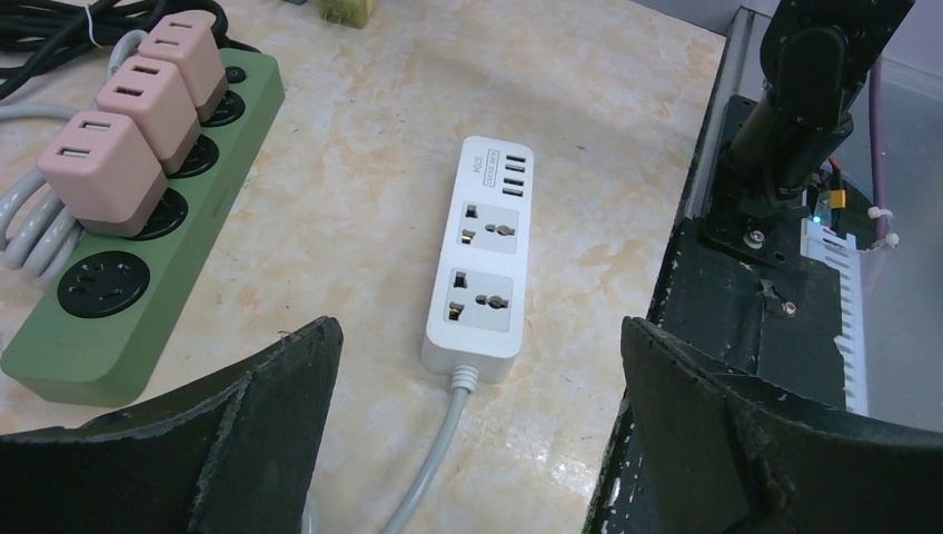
If the olive-green power strip at (83,350) got shoved toward the white power strip at (476,308), would it move to the right from the camera's view?
yes
If the image were flipped only top to bottom, which side of the olive-green power strip at (83,350) would the white power strip at (476,308) be on, right or left?
right
